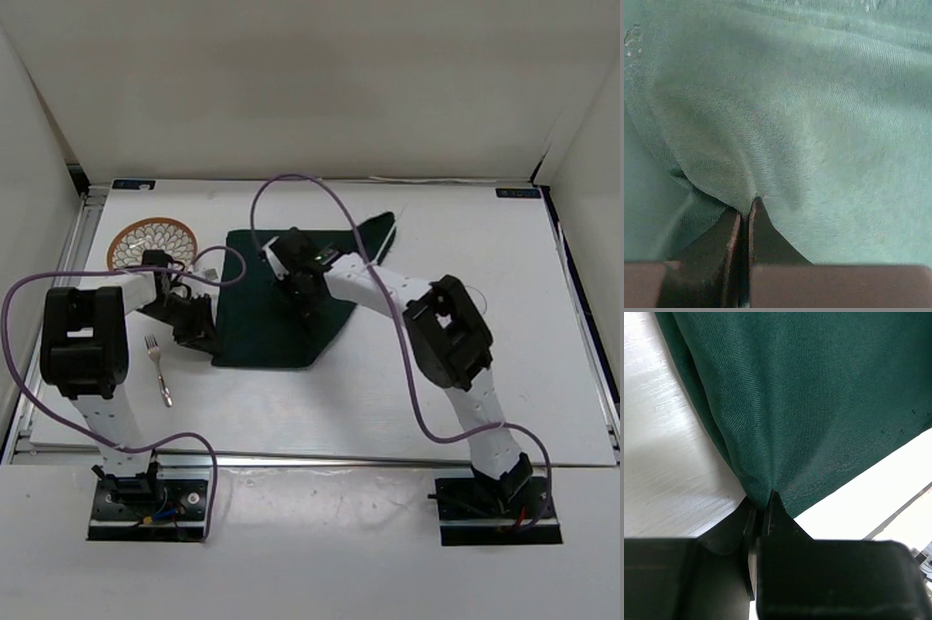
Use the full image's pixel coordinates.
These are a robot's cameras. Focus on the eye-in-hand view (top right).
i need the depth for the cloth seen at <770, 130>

0.136 metres.

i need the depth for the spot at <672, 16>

0.127 metres.

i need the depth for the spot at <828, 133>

0.148 metres.

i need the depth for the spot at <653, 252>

0.162 metres.

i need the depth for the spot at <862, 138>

0.156 metres.

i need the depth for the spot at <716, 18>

0.127 metres.

